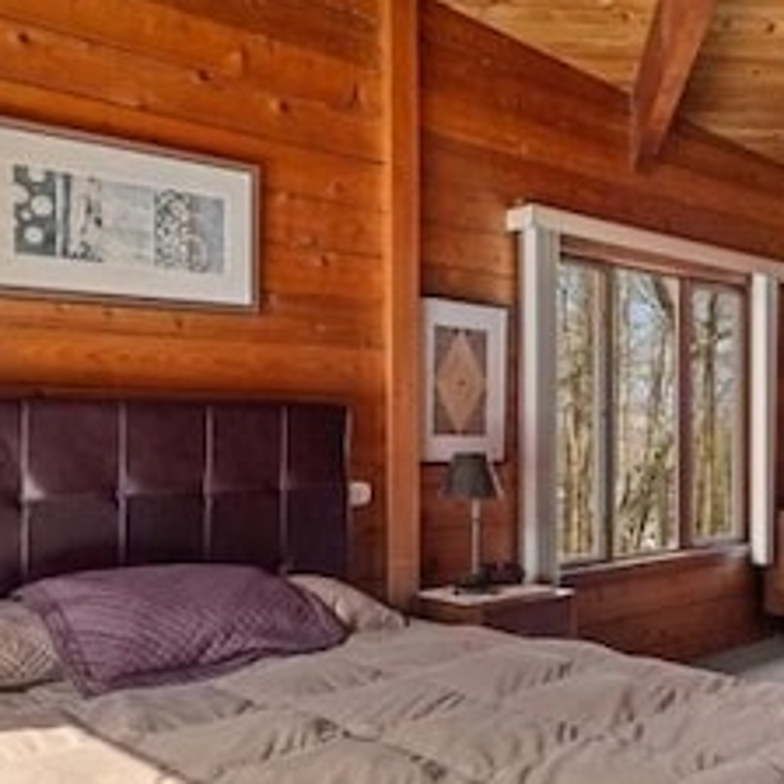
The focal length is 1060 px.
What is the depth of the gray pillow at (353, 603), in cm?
310.6
